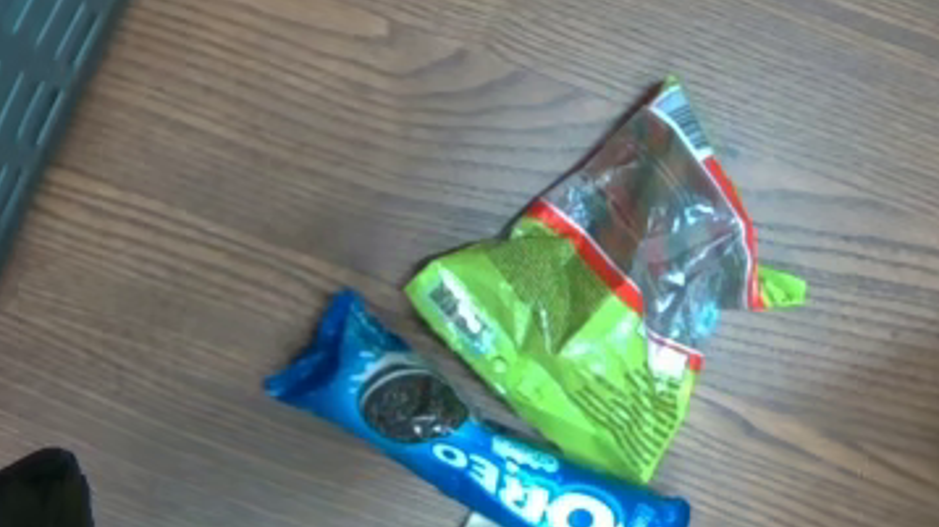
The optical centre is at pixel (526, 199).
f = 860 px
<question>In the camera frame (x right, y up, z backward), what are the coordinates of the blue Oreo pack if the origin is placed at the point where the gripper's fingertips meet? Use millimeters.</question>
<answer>35, -110, -280</answer>
